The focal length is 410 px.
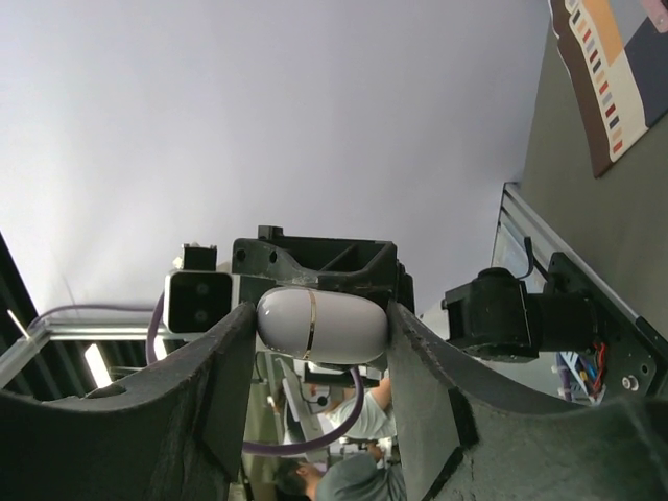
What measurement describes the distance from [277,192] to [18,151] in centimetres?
43.5

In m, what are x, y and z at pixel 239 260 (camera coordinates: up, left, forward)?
(-0.004, 0.057, 0.249)

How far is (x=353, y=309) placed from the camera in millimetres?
132

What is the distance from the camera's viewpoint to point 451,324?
0.43 m

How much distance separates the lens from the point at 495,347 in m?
0.39

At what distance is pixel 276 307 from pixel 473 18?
23.39 inches

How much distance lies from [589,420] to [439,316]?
437 mm

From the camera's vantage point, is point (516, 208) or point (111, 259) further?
point (111, 259)

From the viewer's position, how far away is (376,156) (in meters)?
0.66

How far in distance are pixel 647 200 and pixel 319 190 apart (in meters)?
0.46

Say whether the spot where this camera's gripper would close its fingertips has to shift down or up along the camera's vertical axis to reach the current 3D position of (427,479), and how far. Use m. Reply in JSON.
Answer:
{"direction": "down", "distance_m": 0.021}

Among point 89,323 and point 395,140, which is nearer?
point 395,140

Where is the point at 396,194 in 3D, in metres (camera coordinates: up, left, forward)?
(0.101, -0.106, 0.695)

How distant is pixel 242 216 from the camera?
72.4 centimetres

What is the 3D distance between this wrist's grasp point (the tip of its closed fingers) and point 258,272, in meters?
0.10

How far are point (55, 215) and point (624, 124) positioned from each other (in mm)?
851

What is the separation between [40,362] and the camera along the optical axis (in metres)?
2.30

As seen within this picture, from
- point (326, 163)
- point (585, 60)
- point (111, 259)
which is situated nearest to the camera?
point (585, 60)

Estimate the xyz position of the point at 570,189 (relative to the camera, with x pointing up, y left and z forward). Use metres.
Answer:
(0.076, -0.279, 0.478)

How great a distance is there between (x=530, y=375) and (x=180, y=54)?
698mm

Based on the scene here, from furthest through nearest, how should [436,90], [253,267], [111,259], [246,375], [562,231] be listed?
1. [111,259]
2. [436,90]
3. [562,231]
4. [253,267]
5. [246,375]

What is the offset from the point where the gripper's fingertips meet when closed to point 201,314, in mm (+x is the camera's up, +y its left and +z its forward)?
(-21, 86, 128)

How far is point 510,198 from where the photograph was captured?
25.83 inches

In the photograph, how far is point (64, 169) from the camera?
0.69 m

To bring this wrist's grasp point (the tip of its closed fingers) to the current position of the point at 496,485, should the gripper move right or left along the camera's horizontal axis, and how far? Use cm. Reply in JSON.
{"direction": "right", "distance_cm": 2.4}

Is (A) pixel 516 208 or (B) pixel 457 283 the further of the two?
(B) pixel 457 283

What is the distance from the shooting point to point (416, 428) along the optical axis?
0.09 meters
